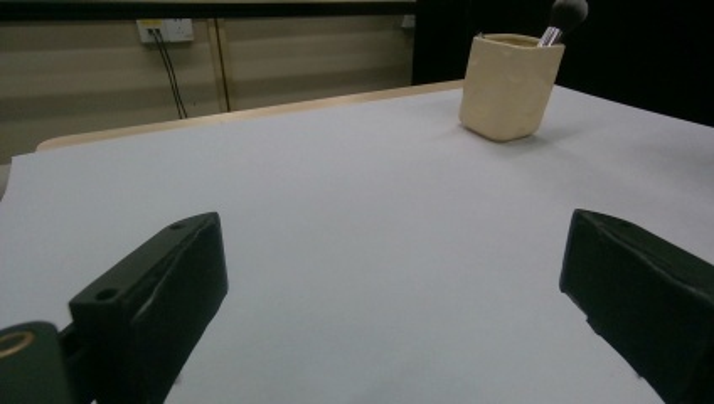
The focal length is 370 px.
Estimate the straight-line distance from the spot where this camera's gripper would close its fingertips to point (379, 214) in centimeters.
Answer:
18.7

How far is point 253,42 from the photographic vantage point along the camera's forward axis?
142.1 centimetres

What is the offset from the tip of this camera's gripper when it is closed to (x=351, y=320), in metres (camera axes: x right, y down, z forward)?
(-0.013, 0.060, 0.096)

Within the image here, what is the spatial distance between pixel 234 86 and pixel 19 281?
1.380 metres

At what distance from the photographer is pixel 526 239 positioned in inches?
11.05

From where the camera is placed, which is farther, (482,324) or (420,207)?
(420,207)

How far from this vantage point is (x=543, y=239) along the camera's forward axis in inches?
11.09

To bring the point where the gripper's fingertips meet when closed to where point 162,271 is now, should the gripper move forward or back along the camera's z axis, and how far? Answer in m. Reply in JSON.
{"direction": "back", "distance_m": 0.049}

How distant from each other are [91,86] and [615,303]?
150.6cm

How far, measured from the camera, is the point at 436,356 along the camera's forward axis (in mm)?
193

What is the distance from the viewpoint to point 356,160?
0.379 meters

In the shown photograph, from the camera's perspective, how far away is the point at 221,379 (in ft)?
0.579

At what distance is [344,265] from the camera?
249 millimetres

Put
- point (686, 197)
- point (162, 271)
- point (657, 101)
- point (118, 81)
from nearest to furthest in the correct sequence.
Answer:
point (162, 271), point (686, 197), point (657, 101), point (118, 81)

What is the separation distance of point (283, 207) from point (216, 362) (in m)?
0.141

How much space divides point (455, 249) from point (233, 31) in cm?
139.6

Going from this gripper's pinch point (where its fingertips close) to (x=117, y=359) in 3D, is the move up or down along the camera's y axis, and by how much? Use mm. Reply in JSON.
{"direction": "down", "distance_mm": 17}

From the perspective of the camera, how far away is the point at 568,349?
200 millimetres

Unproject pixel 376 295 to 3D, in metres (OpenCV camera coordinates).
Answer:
(0.012, 0.058, 0.227)

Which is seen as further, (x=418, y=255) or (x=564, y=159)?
(x=564, y=159)

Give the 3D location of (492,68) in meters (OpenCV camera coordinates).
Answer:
(0.149, -0.149, 0.403)

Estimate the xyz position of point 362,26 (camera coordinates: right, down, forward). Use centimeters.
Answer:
(2.4, -78.7, 162.3)

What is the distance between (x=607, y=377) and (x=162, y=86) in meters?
1.488

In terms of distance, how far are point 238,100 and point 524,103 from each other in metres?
1.321

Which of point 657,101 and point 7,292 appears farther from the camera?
point 657,101

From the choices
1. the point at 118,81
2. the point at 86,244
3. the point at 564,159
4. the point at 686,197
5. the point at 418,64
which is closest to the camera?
the point at 86,244

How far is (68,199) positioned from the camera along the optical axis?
299mm
